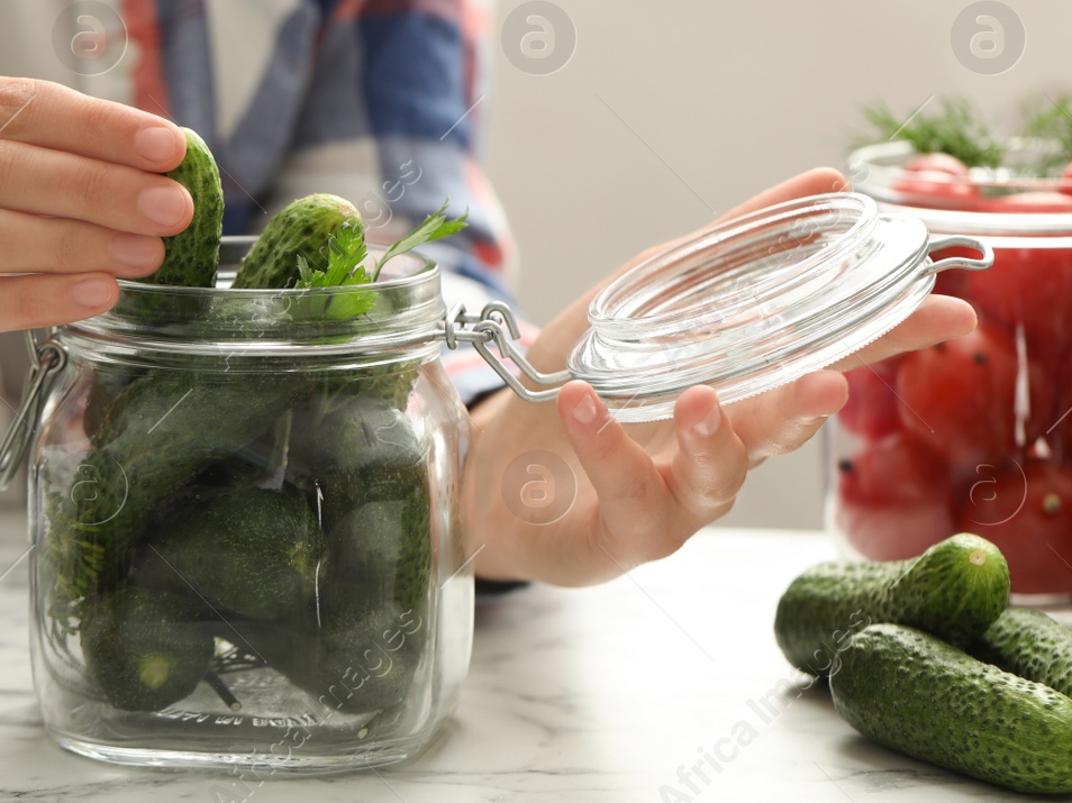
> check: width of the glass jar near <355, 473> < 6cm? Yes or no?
no
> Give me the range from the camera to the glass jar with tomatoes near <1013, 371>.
65.7cm.
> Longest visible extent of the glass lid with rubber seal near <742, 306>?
Looks like 12.3cm.
